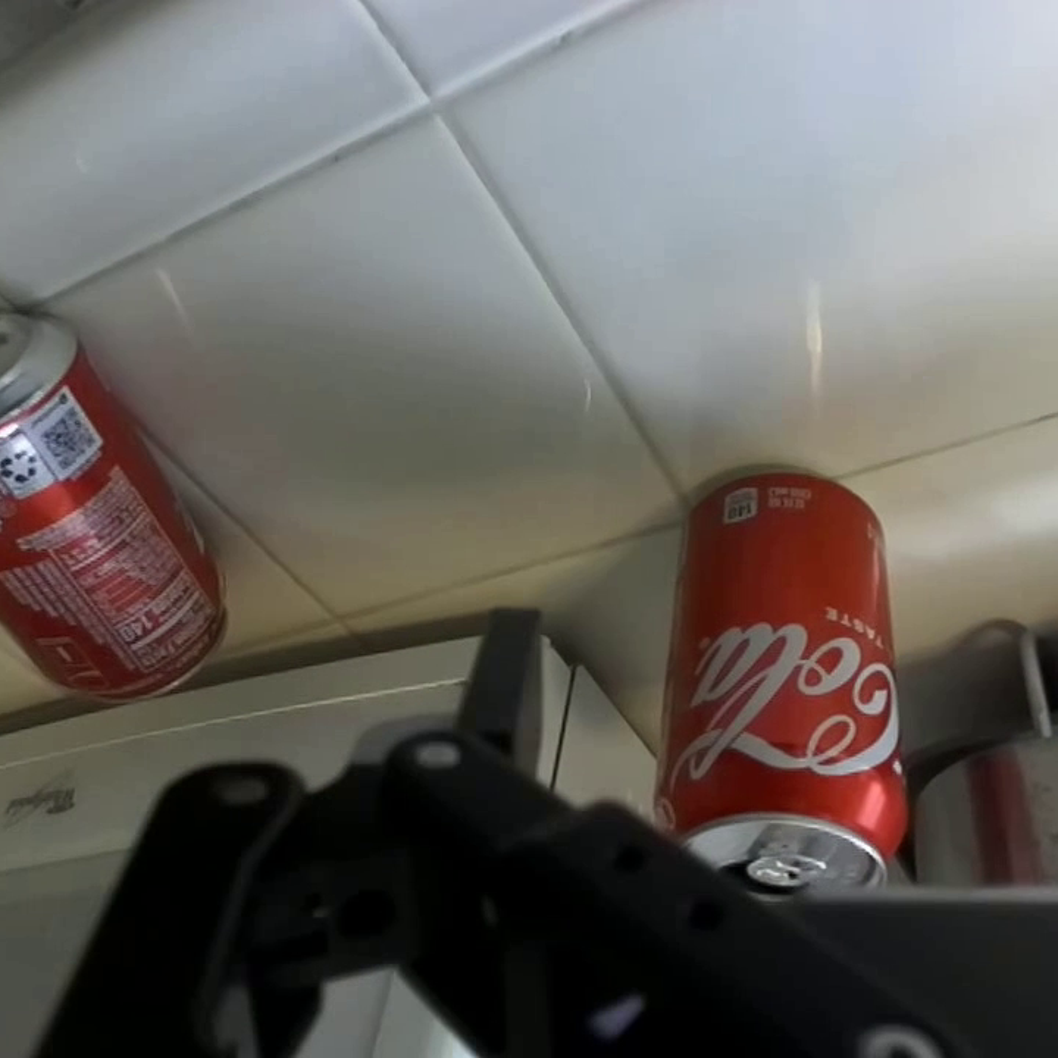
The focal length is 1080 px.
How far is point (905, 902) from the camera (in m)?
0.096
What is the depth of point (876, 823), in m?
0.262
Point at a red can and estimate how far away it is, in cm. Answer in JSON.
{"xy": [783, 805], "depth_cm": 25.5}
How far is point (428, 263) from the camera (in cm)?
29.7
